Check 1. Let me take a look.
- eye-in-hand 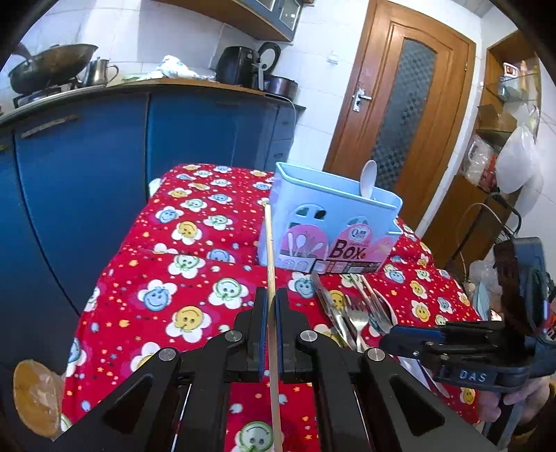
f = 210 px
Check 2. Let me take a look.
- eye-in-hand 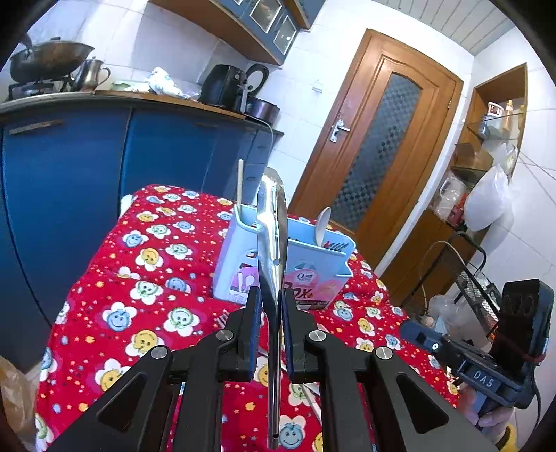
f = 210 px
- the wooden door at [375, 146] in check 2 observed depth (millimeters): 1300
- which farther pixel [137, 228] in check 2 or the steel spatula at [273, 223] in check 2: pixel [137, 228] in check 2
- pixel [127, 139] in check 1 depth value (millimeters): 426
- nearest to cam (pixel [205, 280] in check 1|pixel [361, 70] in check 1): pixel [205, 280] in check 1
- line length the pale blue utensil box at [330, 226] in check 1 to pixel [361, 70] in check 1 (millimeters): 1496
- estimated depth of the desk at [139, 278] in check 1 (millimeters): 192
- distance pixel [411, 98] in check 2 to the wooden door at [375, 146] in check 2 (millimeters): 508
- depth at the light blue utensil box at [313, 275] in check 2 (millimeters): 272
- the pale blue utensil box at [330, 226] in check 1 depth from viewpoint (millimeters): 228
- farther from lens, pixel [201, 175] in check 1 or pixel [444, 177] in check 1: pixel [444, 177] in check 1
